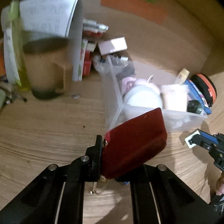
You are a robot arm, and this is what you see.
Looking at this photo, what's the depth of the wood-grain desk at pixel x=38, y=131 in mm? Tell me briefly.
=> Close to 147 millimetres.
Looking at this photo, what's the depth of the tan mug at pixel x=45, y=68 in mm? Tell me briefly.
=> Close to 146 millimetres.
Looking at this photo, what's the depth of the spot at pixel x=113, y=71 in mm? Tell me briefly.
=> Close to 171 millimetres.
